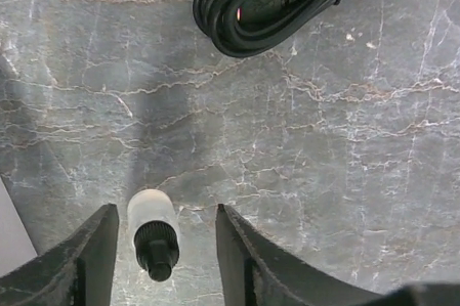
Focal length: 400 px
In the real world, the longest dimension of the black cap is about 0.022 m.
